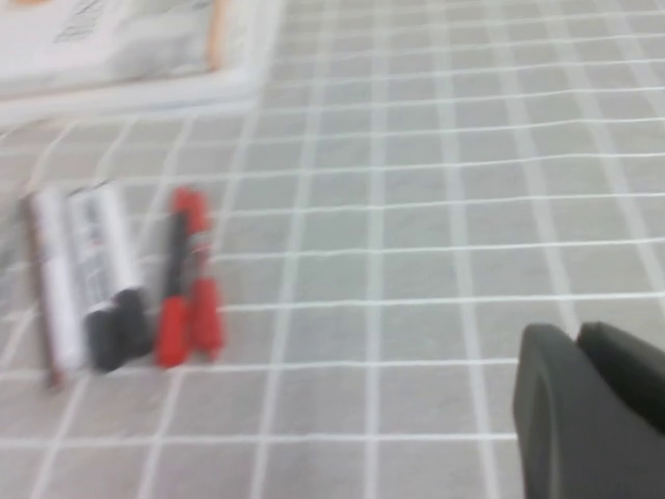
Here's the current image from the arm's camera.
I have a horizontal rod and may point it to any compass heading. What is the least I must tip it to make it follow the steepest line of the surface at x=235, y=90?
69 deg

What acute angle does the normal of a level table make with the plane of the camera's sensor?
44 deg

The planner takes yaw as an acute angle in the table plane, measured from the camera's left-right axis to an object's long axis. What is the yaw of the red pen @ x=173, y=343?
82 deg

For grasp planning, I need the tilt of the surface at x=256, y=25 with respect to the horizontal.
47 deg

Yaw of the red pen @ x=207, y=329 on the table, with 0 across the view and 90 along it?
80 deg

